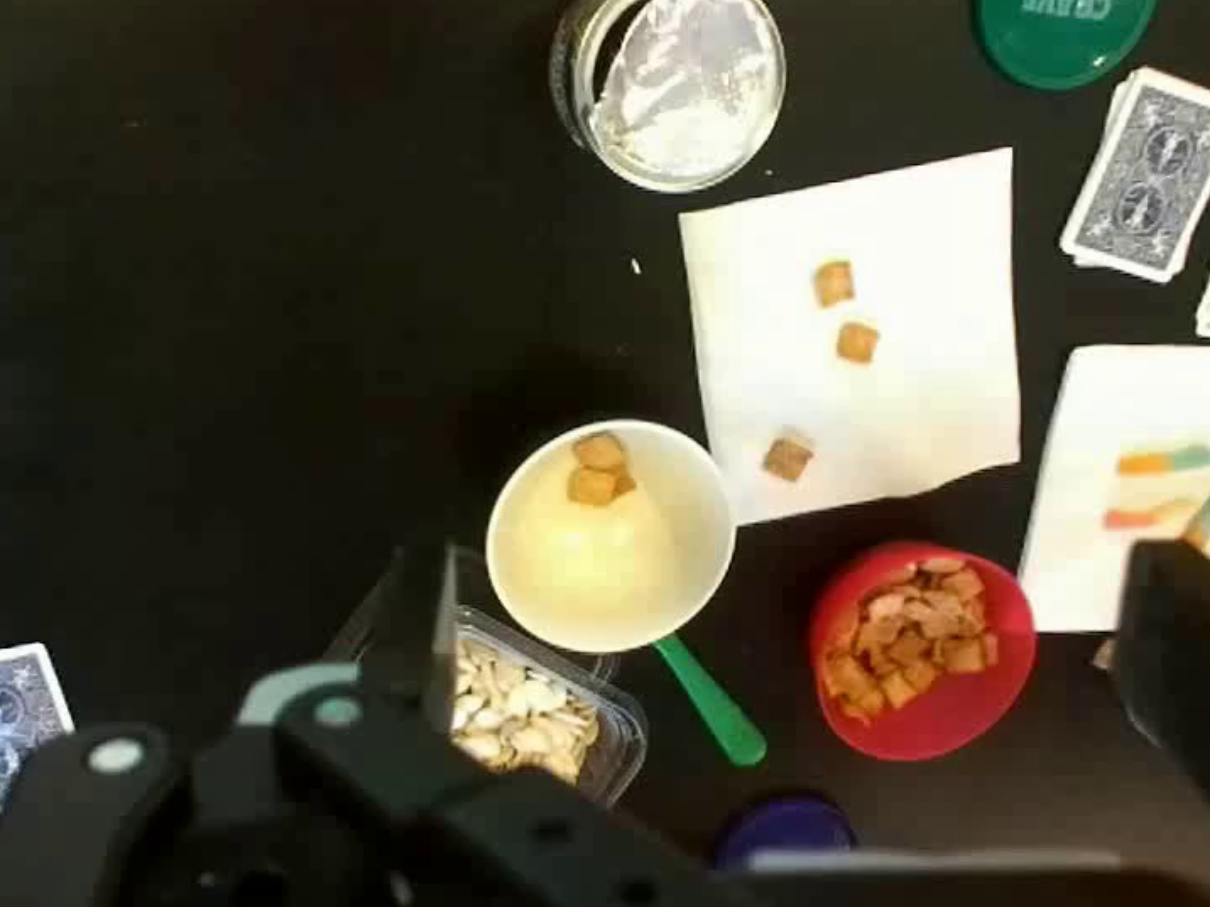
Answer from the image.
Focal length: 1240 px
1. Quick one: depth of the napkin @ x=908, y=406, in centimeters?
Estimated at 63.1 cm.
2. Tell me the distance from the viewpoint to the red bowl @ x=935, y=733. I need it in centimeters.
Close to 67.2 cm.
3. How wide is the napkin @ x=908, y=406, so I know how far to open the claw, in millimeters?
I'd put it at 164 mm.
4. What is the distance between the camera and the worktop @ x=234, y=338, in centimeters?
Approximately 56.1 cm.
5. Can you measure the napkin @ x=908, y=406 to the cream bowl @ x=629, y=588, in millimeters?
Best guess: 171 mm.
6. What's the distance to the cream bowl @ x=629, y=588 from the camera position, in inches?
Looks like 23.9 in.
